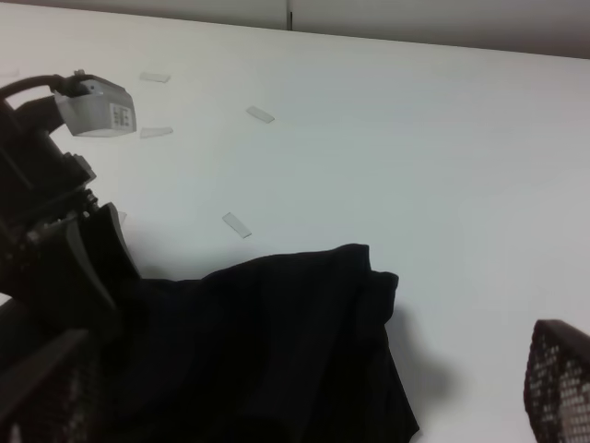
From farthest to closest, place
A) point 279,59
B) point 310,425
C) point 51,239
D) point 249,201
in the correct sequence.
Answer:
point 279,59
point 249,201
point 310,425
point 51,239

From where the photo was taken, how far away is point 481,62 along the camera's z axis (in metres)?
0.660

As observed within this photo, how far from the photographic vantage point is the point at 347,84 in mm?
625

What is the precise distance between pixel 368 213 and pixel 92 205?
0.807 feet

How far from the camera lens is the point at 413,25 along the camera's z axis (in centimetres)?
68.8

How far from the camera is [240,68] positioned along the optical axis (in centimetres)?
63.8

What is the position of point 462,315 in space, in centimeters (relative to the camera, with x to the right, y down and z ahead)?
(12.6, 7.1, 43.0)

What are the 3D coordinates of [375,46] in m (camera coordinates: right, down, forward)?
(0.094, -0.210, 0.676)

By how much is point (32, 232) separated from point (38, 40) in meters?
0.466

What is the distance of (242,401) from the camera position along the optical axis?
1.162ft

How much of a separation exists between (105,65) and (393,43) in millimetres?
335

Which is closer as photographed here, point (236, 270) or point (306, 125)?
point (236, 270)

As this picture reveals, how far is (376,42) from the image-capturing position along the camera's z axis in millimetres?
681

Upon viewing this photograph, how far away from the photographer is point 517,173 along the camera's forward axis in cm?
53.8

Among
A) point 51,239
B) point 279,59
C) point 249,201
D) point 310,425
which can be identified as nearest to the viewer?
point 51,239

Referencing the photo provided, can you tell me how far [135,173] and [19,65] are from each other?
22.6cm

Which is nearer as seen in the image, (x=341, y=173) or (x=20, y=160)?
(x=20, y=160)

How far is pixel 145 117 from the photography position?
22.69 inches

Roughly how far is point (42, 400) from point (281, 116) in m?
0.508

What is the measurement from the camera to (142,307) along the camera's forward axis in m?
0.368

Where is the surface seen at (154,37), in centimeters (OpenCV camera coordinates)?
(-16.9, -21.9, 67.3)

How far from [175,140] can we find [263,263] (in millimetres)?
206

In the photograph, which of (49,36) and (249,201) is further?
(49,36)
